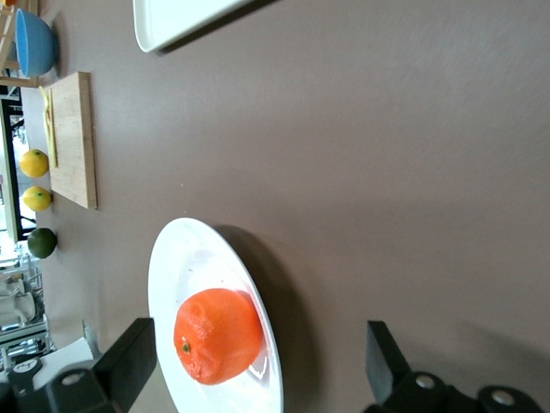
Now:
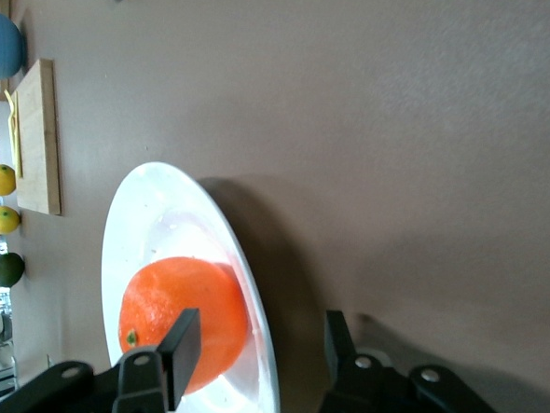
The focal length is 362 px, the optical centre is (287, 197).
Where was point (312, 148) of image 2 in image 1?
[310, 232]
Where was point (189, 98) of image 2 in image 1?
[220, 162]
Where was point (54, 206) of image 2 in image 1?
[92, 202]
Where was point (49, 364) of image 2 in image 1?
[85, 327]
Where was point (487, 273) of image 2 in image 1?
[404, 337]
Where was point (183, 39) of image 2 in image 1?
[216, 115]
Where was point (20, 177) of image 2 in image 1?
[56, 166]
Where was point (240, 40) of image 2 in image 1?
[262, 137]
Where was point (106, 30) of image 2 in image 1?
[146, 74]
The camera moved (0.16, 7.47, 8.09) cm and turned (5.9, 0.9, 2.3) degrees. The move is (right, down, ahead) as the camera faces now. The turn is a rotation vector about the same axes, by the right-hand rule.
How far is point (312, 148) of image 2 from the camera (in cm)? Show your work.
Same point in image 1: (310, 232)
Lens distortion: small
Without the rotation = (310, 232) rotated by (-5.9, -0.9, -2.3) degrees = (307, 269)
Parallax in y = 269 − 148 = 121 px
Pixels from centre = 269 − 197 = 72 px
Depth = (focal length × move down − pixels from centre × move ahead) / parallax = (362 × 7.47 − 72 × 8.09) / 121 = (2704.14 − 582.48) / 121 = 2121.66 / 121 = 17.5 cm
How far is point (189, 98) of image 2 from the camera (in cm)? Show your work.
Same point in image 1: (220, 162)
Lens distortion: small
Without the rotation = (220, 162) rotated by (-5.9, -0.9, -2.3) degrees = (214, 202)
Parallax in y = 202 − 98 = 104 px
Pixels from centre = 202 − 197 = 5 px
Depth = (focal length × move down − pixels from centre × move ahead) / parallax = (362 × 7.47 − 5 × 8.09) / 104 = (2704.14 − 40.45) / 104 = 2663.69 / 104 = 25.6 cm
